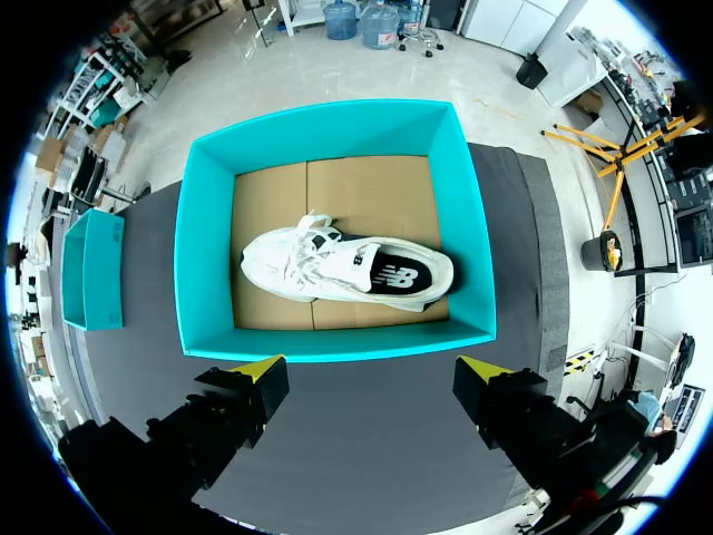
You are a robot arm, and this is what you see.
Query: nearer the camera? the surface at (x=228, y=240) or the surface at (x=289, y=90)
A. the surface at (x=289, y=90)
B. the surface at (x=228, y=240)
Result: B
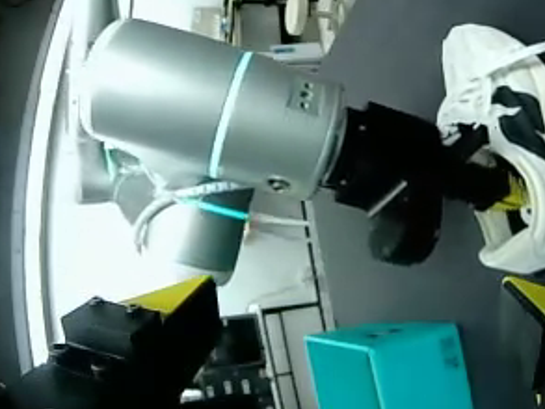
Query: nearer the camera? the surface at (x=475, y=391) or the surface at (x=43, y=64)
A. the surface at (x=475, y=391)
B. the surface at (x=43, y=64)
Result: A
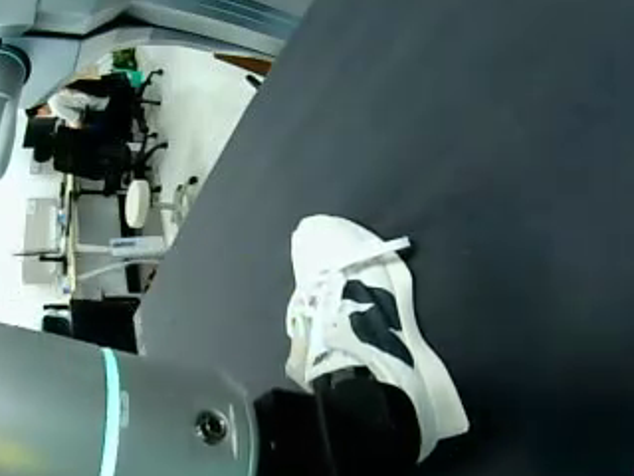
Query: nearer the camera? the surface at (x=50, y=197) or the surface at (x=260, y=98)
A. the surface at (x=50, y=197)
B. the surface at (x=260, y=98)
Result: B
